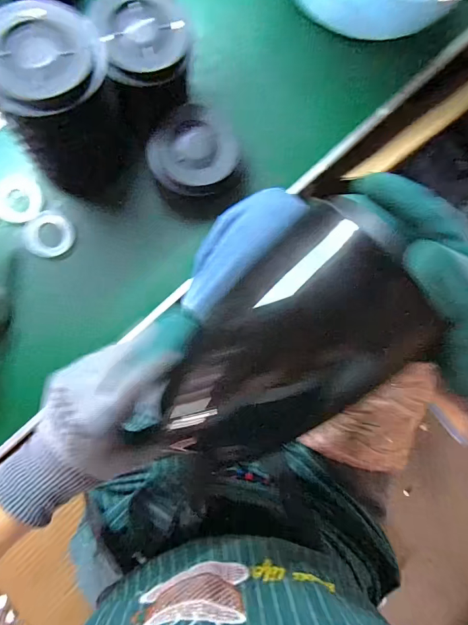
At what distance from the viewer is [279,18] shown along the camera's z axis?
0.585 meters

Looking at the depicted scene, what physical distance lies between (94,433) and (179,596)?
0.135 metres

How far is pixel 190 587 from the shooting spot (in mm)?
278

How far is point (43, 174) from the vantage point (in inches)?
19.31

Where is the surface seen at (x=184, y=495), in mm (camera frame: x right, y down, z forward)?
(-49, 179, 364)

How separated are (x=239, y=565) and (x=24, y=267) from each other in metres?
0.432

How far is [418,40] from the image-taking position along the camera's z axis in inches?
23.45

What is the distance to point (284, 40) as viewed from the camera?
604 millimetres

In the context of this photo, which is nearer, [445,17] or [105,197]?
[105,197]

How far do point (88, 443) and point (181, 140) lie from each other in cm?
39.7

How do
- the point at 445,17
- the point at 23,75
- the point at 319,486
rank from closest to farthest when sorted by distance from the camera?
the point at 23,75 → the point at 319,486 → the point at 445,17

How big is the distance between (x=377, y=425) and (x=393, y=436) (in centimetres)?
2.4

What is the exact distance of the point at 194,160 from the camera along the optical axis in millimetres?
494

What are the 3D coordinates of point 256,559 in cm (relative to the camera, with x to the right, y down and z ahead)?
(1.7, 20.3, 31.0)

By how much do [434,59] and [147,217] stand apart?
0.512 metres

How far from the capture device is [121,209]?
1.694 ft

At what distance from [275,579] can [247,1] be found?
0.716 meters

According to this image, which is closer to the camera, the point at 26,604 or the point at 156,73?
the point at 156,73

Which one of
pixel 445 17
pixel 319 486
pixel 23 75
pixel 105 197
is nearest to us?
pixel 23 75

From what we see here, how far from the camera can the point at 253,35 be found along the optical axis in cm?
59.0

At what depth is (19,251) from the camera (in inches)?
19.27

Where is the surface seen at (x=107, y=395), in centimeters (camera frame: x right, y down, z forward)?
(-8.6, 5.6, 25.0)
